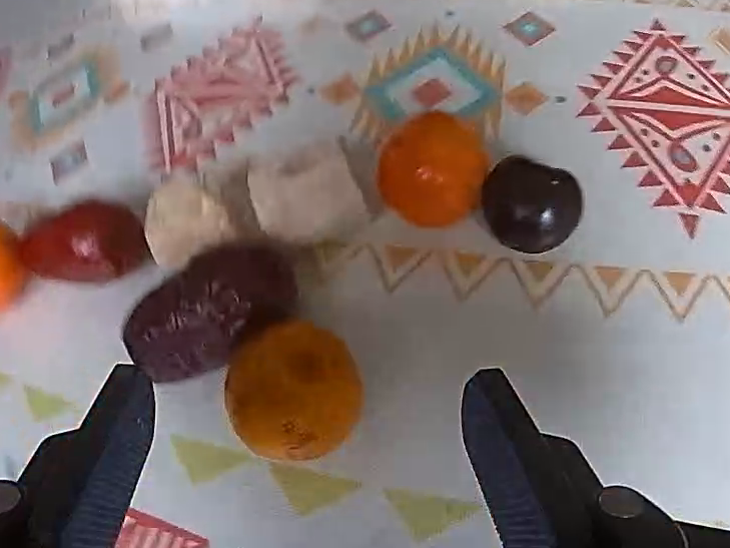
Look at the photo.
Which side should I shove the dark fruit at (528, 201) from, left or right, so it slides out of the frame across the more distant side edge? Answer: Right
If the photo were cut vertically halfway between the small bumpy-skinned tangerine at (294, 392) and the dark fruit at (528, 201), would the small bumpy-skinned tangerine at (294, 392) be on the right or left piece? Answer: Left
